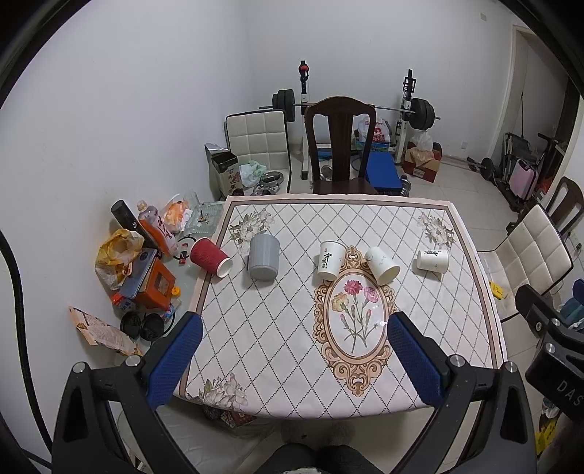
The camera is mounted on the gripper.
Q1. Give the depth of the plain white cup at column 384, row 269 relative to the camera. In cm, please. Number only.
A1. 51.9

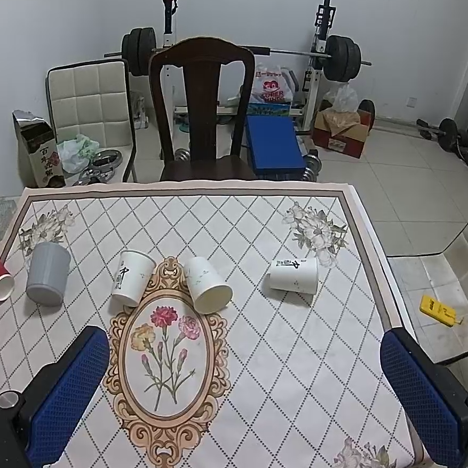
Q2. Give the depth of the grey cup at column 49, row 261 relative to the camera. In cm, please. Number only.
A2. 54.0

